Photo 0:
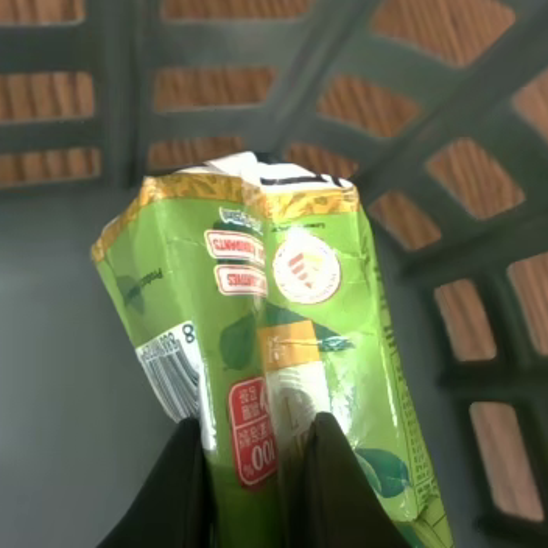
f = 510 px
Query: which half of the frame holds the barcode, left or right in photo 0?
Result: left
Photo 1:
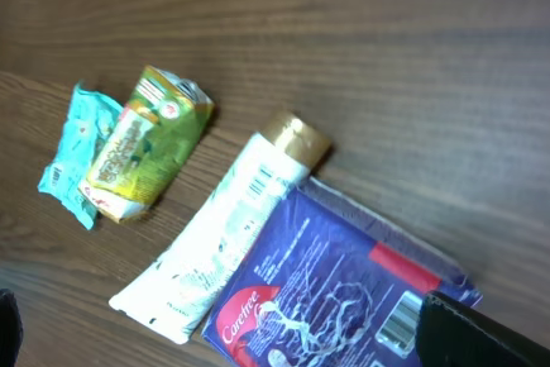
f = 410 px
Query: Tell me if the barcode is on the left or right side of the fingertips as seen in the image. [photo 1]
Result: right
